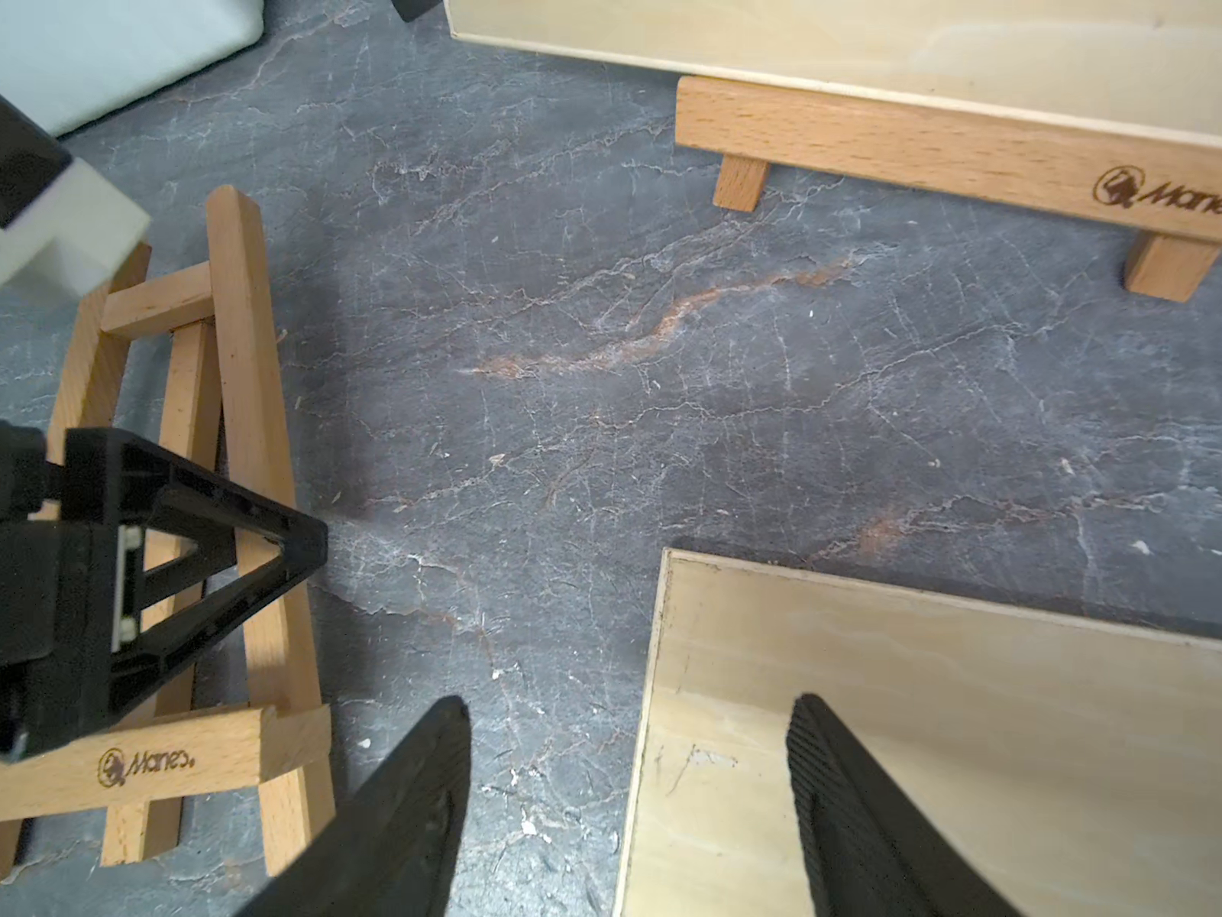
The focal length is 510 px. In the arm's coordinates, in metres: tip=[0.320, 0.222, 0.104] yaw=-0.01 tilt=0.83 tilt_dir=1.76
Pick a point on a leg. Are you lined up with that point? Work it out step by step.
Leg: at (1167, 265)
Where the gripper would land if it went straight down: (690, 693)
Error right in the picture ≈ 0.175 m
Error up in the picture ≈ 0.134 m
Picture right, in the arm's axes = (cos(yaw), sin(yaw)) = (cos(-0.01), sin(-0.01)) = (1.000, -0.010)
Picture up, in the arm's axes = (-sin(yaw), cos(yaw)) = (0.010, 1.000)
Move = error right × picture right + error up × picture up = 0.175 × (1.000, -0.010) + 0.134 × (0.010, 1.000) = (0.176, 0.132) m
Target = tip + move = (0.320, 0.222) + (0.176, 0.132) = (0.496, 0.354) m
Distance to move = √(0.176² + 0.132²) = 0.220 m
Lined up (within 0.02 m)? 0.220 ≥ 0.02, so no
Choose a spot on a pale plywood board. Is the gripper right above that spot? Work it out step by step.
Pale plywood board: at (1142, 772)
Where the gripper would land if it went straight down: (690, 693)
Error right in the picture ≈ 0.129 m
Error up in the picture ≈ -0.016 m
Picture right, in the arm's axes = (cos(yaw), sin(yaw)) = (cos(-0.01), sin(-0.01)) = (1.000, -0.010)
Picture up, in the arm's axes = (-sin(yaw), cos(yaw)) = (0.010, 1.000)
Move = error right × picture right + error up × picture up = 0.129 × (1.000, -0.010) + (-0.016) × (0.010, 1.000) = (0.129, -0.017) m
Target = tip + move = (0.320, 0.222) + (0.129, -0.017) = (0.449, 0.205) m
Distance to move = √(0.129² + (-0.017)²) = 0.130 m
Lined up (within 0.02 m)? 0.130 ≥ 0.02, so no
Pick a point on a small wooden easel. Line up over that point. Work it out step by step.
Small wooden easel: at (174, 753)
Where the gripper would land if it went straight down: (690, 693)
Error right in the picture ≈ -0.164 m
Error up in the picture ≈ -0.017 m
Picture right, in the arm's axes = (cos(yaw), sin(yaw)) = (cos(-0.01), sin(-0.01)) = (1.000, -0.010)
Picture up, in the arm's axes = (-sin(yaw), cos(yaw)) = (0.010, 1.000)
Move = error right × picture right + error up × picture up = -0.164 × (1.000, -0.010) + (-0.017) × (0.010, 1.000) = (-0.164, -0.015) m
Target = tip + move = (0.320, 0.222) + (-0.164, -0.015) = (0.156, 0.207) m
Distance to move = √((-0.164)² + (-0.015)²) = 0.165 m
Already lined up (within 0.02 m)? 0.165 ≥ 0.02, so no
